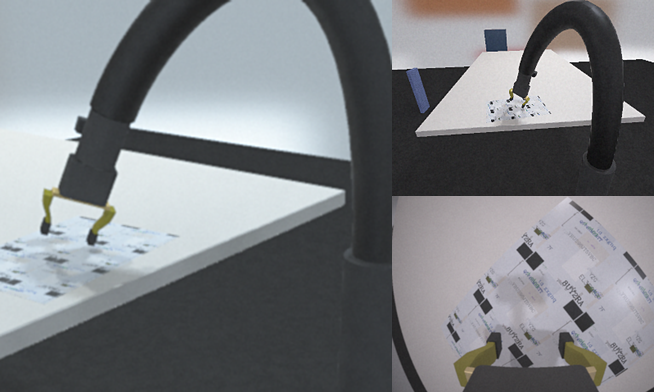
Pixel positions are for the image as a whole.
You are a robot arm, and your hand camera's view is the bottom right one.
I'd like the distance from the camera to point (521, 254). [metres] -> 0.171 m
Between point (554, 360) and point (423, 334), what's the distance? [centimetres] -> 29.4 cm
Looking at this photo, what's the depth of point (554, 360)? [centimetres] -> 15.7 cm
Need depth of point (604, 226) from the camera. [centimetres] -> 13.1 cm
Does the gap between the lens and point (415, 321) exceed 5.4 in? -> yes
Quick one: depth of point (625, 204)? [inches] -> 4.6 in
